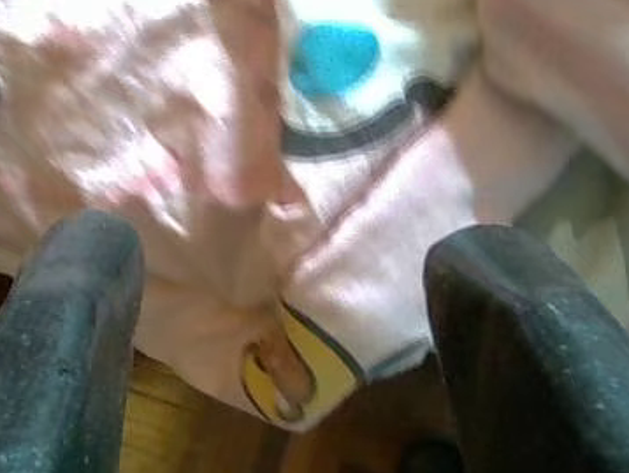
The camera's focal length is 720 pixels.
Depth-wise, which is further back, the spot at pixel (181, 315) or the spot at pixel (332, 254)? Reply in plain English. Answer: I think the spot at pixel (181, 315).
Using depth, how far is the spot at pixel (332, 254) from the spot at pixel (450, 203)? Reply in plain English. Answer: roughly 0.040 meters
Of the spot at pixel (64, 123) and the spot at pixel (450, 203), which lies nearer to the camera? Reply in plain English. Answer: The closer one is the spot at pixel (450, 203).
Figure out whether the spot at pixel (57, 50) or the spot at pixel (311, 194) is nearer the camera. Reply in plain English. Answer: It's the spot at pixel (311, 194).
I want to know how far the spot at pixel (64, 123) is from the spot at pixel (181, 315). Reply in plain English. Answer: Close to 0.094 meters.
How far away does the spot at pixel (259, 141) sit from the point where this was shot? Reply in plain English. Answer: Roughly 0.243 meters from the viewpoint.
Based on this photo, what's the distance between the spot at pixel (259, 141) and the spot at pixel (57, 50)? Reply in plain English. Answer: Looks like 0.088 meters.
